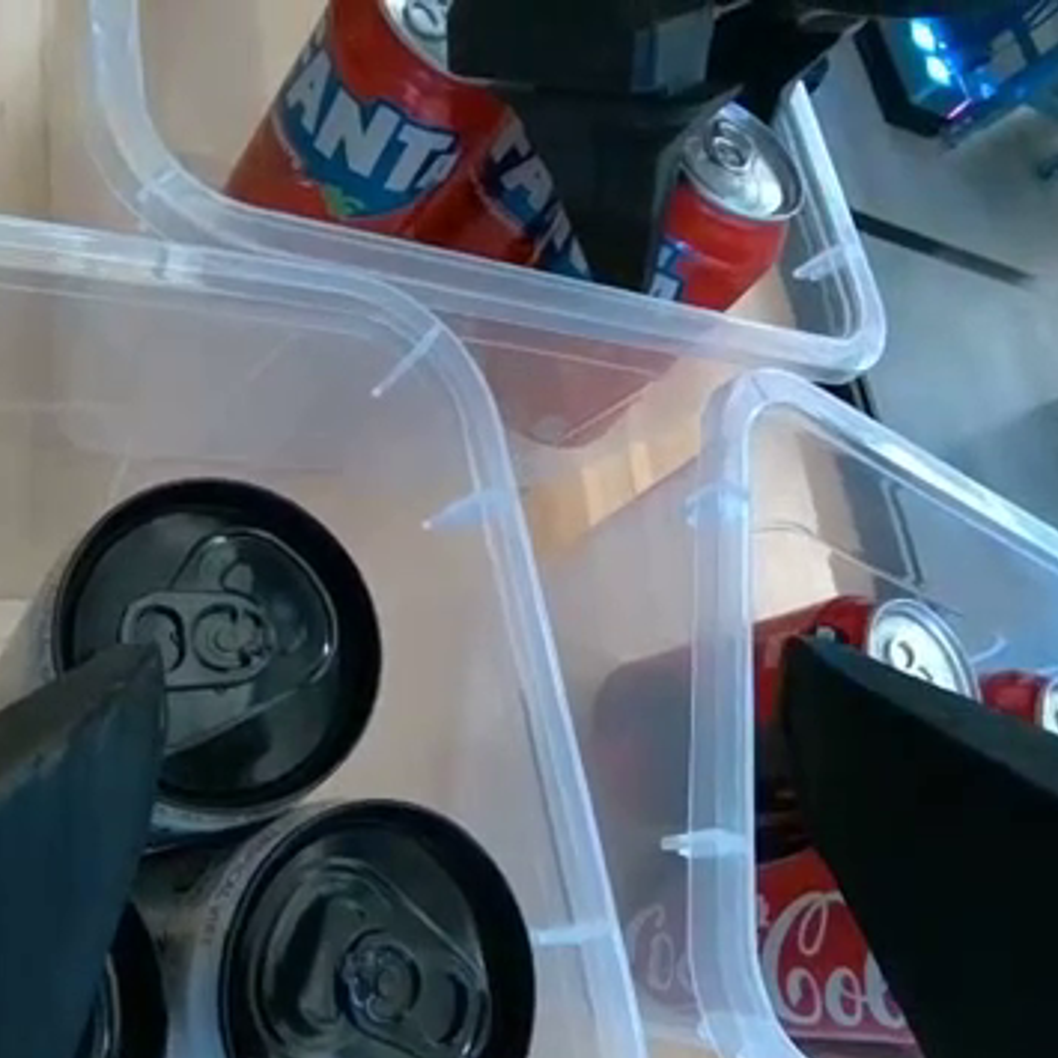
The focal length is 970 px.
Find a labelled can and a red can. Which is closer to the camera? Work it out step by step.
Labelled can: pixel (207, 570), depth: about 15.8 cm
Red can: pixel (374, 129), depth: about 30.7 cm
Compare the depths: 15.8 < 30.7
Closer: labelled can
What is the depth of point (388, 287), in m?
0.213
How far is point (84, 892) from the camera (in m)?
0.084
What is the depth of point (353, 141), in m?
0.313
